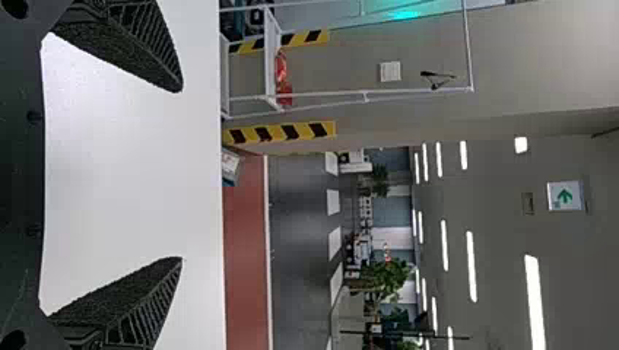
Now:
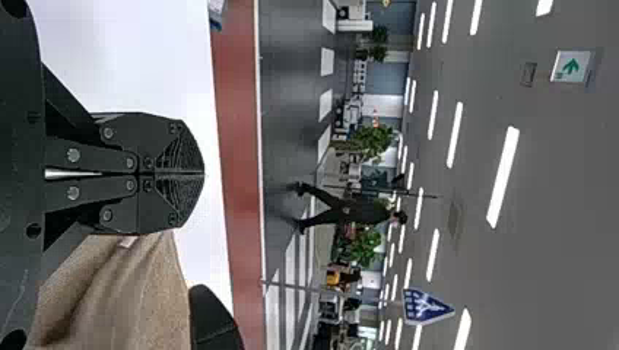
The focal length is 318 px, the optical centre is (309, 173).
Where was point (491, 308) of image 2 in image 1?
out of view
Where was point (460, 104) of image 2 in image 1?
[470, 233]
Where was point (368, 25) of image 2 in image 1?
[368, 166]
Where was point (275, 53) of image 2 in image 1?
[283, 199]
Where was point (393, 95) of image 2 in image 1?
[401, 227]
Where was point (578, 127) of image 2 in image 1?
[597, 254]
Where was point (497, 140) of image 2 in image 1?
[517, 268]
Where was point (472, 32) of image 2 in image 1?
[463, 168]
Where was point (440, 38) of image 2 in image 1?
[436, 173]
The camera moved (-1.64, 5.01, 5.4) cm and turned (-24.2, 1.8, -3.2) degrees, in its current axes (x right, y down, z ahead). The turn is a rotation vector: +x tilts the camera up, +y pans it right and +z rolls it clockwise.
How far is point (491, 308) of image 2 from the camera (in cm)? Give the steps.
Same point in image 1: out of view, so can't triangulate
Depth: about 380.5 cm
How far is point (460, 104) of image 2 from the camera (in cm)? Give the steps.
Same point in image 1: (470, 233)
Lens distortion: small
With the camera's turn undone = (470, 233) rotated by (24.2, -1.8, 3.2) degrees = (459, 105)
Shift in x = 459 - 460 = -1 px, too small to triangulate
Depth: about 575.4 cm
